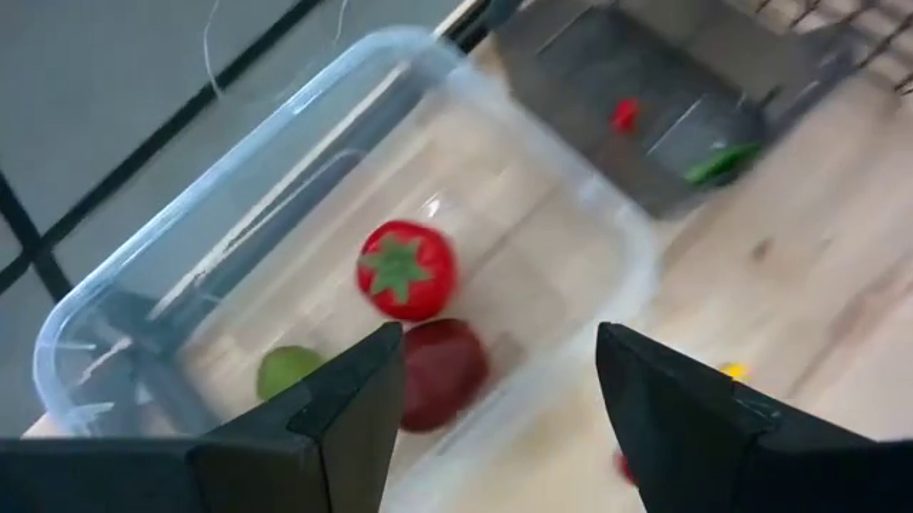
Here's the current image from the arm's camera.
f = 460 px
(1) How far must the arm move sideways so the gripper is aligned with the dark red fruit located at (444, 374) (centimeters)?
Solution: Left by 2.0 centimeters.
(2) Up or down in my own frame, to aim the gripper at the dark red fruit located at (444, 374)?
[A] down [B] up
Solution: [A]
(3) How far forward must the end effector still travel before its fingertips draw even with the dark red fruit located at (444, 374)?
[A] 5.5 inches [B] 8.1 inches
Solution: [A]
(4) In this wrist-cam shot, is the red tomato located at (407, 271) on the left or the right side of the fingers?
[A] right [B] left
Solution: [B]
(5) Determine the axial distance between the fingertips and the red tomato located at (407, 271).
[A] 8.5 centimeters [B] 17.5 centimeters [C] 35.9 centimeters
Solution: [B]
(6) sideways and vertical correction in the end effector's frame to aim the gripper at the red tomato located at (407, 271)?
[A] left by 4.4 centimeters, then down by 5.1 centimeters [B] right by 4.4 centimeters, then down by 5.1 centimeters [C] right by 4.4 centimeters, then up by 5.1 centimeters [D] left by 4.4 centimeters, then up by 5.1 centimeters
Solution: [A]
